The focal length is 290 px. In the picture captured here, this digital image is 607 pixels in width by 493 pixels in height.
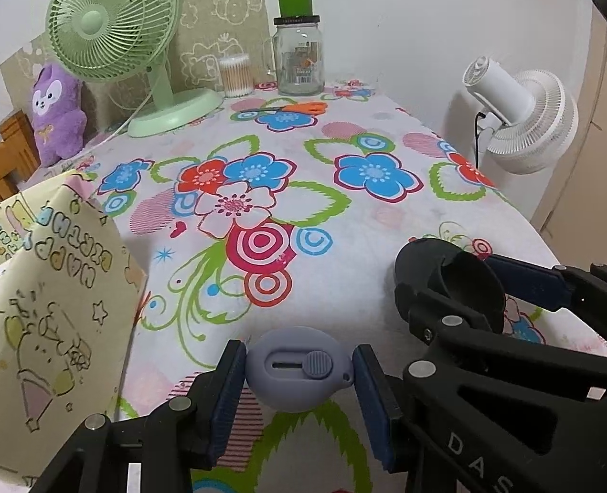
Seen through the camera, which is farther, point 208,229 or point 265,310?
point 208,229

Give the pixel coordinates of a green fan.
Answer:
(112, 21)

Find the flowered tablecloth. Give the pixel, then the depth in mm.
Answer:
(342,236), 209 mm

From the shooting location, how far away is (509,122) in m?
0.506

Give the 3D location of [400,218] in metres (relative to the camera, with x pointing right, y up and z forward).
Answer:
(0.076, 0.022, 0.221)

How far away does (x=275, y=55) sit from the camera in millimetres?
410

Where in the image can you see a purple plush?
(55, 112)

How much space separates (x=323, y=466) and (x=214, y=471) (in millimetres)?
53

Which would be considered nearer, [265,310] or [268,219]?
[265,310]

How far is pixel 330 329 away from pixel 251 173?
0.180 metres

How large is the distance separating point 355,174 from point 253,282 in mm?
145

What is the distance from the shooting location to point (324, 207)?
0.233 metres

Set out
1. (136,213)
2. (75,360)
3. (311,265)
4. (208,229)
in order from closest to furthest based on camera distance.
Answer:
(75,360) < (311,265) < (208,229) < (136,213)

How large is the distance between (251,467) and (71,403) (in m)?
0.091

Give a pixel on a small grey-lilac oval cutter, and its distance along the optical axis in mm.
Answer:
[289,389], 105 mm

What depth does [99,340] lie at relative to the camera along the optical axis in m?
0.121

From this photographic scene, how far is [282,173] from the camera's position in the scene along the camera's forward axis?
0.273 metres

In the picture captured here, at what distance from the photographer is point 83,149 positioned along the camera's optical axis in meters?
0.429

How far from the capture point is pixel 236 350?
0.108 m

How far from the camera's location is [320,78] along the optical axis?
43.7 cm

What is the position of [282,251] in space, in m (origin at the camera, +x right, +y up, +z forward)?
(-0.014, -0.004, 0.202)

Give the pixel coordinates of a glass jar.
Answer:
(299, 59)

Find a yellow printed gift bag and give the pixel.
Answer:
(31, 298)
